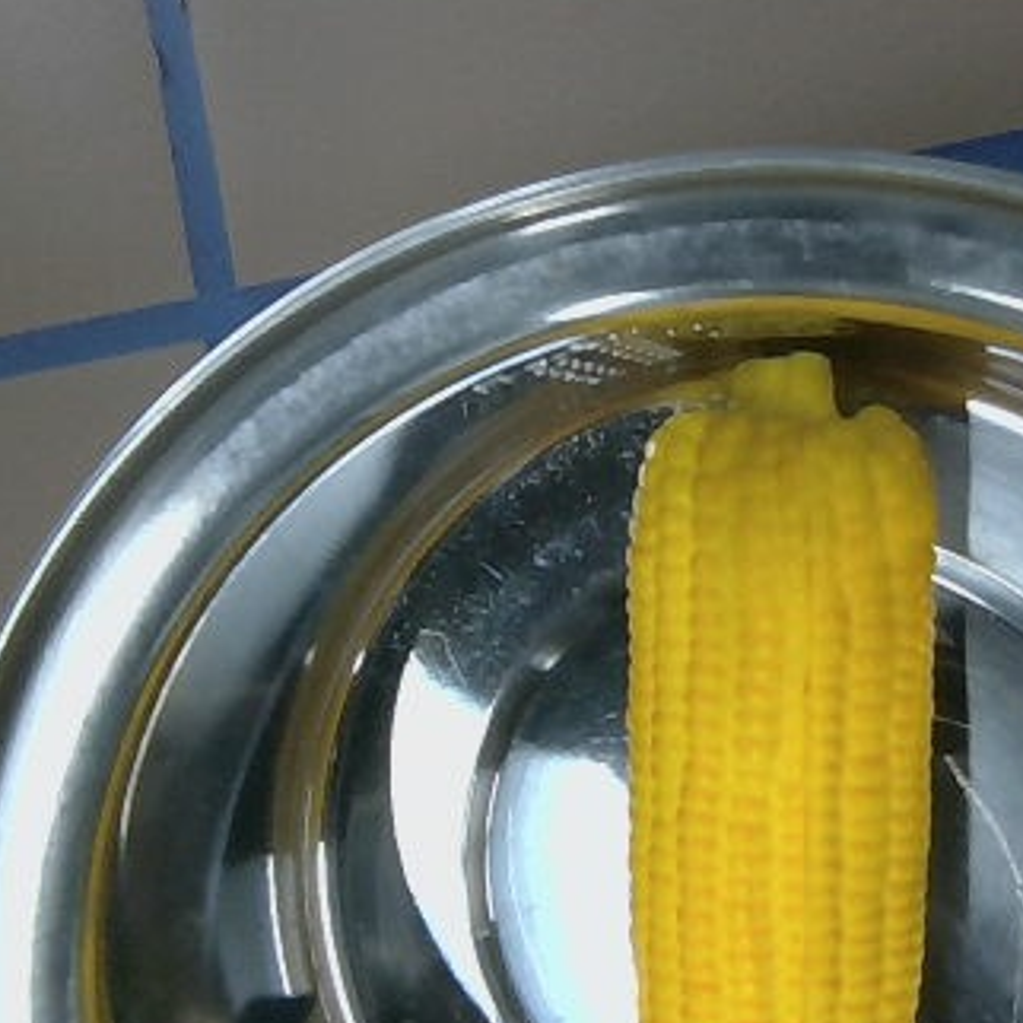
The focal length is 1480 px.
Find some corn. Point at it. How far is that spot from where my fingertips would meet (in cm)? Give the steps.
Where the fingertips would meet: pixel (767, 1022), depth: about 16.0 cm
Corn: pixel (783, 535), depth: about 22.3 cm
Forward = object depth - fingertip depth = 22.3 - 16.0 = 6.3 cm
Right of the fingertips: about 0.7 cm
Down from the fingertips: about -5.1 cm
Total distance = sqrt(forward^2 + right^2 + down^2) = sqrt(6.3^2 + 0.7^2 + (-5.1)^2) = 8.1 cm
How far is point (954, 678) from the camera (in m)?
0.27
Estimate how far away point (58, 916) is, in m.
0.21
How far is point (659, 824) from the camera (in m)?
0.23
